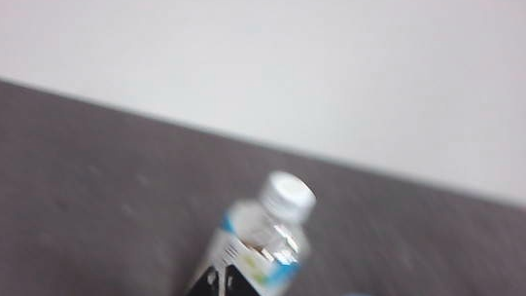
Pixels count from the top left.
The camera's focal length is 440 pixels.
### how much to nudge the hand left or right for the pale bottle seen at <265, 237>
About 1.2 in to the right, I think.

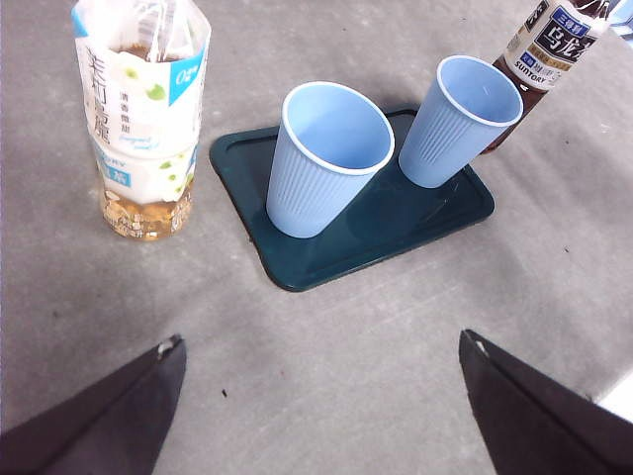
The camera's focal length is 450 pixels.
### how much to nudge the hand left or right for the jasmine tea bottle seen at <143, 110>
About 3.7 in to the left, I think.

